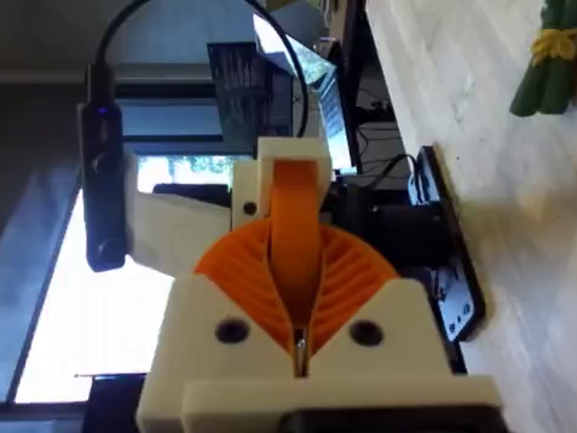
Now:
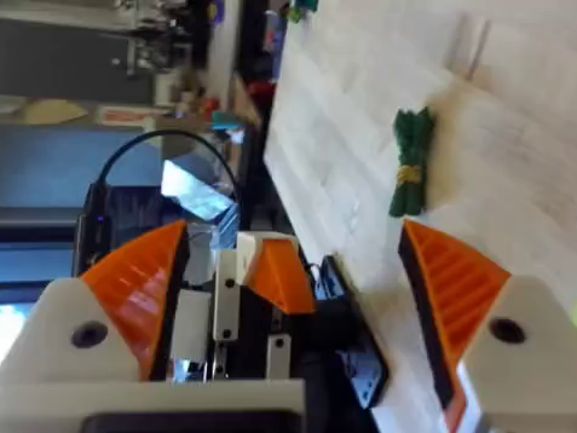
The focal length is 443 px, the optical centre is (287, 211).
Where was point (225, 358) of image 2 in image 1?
hidden
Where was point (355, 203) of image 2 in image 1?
[467, 80]
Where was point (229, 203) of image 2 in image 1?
[326, 67]
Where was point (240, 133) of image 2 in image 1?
out of view
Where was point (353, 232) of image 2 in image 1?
[461, 121]
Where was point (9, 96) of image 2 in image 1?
out of view
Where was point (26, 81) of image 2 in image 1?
out of view
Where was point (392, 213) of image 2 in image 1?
[516, 110]
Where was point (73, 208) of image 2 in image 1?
[187, 66]
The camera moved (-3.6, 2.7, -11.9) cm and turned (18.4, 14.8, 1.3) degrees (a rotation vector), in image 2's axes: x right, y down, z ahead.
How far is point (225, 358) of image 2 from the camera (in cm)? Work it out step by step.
Match in image 1: hidden, so can't triangulate
Depth by eye ~ 34.9 cm
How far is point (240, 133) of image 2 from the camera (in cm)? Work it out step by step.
Match in image 1: out of view, so can't triangulate
Depth by eye ~ 190.8 cm
